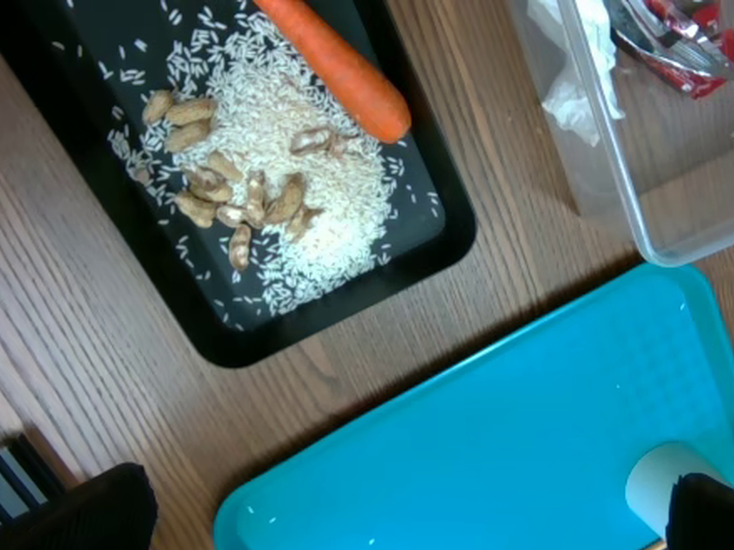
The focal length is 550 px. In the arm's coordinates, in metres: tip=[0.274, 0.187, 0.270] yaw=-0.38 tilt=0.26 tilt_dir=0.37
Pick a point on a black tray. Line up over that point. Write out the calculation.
Black tray: pixel (234, 331)
Where the gripper would land: (332, 240)
Gap right in the picture: about -0.066 m
Gap up in the picture: about -0.060 m
Picture right, in the arm's axes = (cos(yaw), sin(yaw)) = (cos(-0.38), sin(-0.38)) = (0.929, -0.371)
Picture up, in the arm's axes = (-sin(yaw), cos(yaw)) = (0.371, 0.929)
Move = gap right * picture right + gap up * picture up = -0.066 * (0.929, -0.371) + (-0.060) * (0.371, 0.929) = (-0.084, -0.031) m
Target = tip + move = (0.274, 0.187) + (-0.084, -0.031) = (0.190, 0.156) m
Distance to move = sqrt((-0.084)^2 + (-0.031)^2) = 0.090 m
Lined up before the move (within 0.02 m)? 0.090 >= 0.02, so no
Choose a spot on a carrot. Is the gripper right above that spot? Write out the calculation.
Carrot: pixel (368, 94)
Where the gripper would land: (332, 240)
Gap right in the picture: about 0.022 m
Gap up in the picture: about 0.088 m
Picture right, in the arm's axes = (cos(yaw), sin(yaw)) = (cos(-0.38), sin(-0.38)) = (0.929, -0.371)
Picture up, in the arm's axes = (-sin(yaw), cos(yaw)) = (0.371, 0.929)
Move = gap right * picture right + gap up * picture up = 0.022 * (0.929, -0.371) + 0.088 * (0.371, 0.929) = (0.053, 0.074) m
Target = tip + move = (0.274, 0.187) + (0.053, 0.074) = (0.327, 0.261) m
Distance to move = sqrt(0.053^2 + 0.074^2) = 0.091 m
Lined up (within 0.02 m)? 0.091 >= 0.02, so no
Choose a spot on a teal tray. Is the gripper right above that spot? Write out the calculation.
Teal tray: pixel (450, 502)
Where the gripper would land: (332, 240)
Gap right in the picture: about 0.086 m
Gap up in the picture: about -0.210 m
Picture right, in the arm's axes = (cos(yaw), sin(yaw)) = (cos(-0.38), sin(-0.38)) = (0.929, -0.371)
Picture up, in the arm's axes = (-sin(yaw), cos(yaw)) = (0.371, 0.929)
Move = gap right * picture right + gap up * picture up = 0.086 * (0.929, -0.371) + (-0.210) * (0.371, 0.929) = (0.002, -0.227) m
Target = tip + move = (0.274, 0.187) + (0.002, -0.227) = (0.276, -0.040) m
Distance to move = sqrt(0.002^2 + (-0.227)^2) = 0.227 m
Lined up (within 0.02 m)? 0.227 >= 0.02, so no
